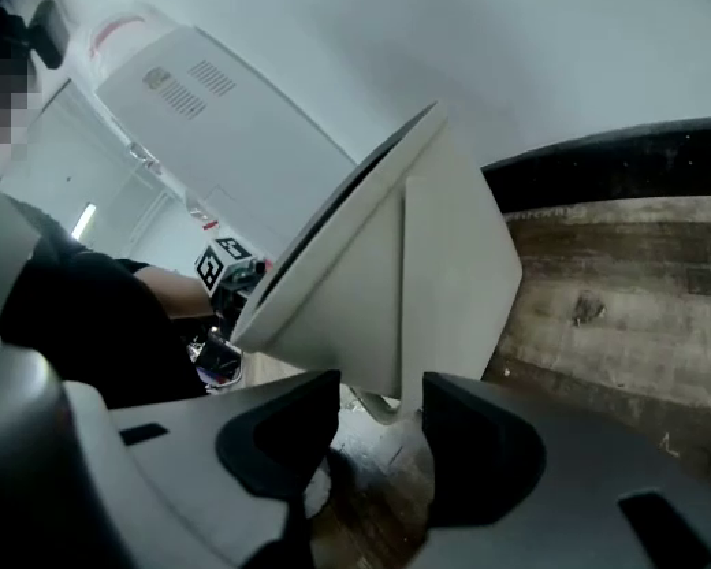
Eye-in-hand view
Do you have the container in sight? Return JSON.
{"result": true}
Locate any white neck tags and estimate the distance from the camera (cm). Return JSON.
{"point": null, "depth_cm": null}
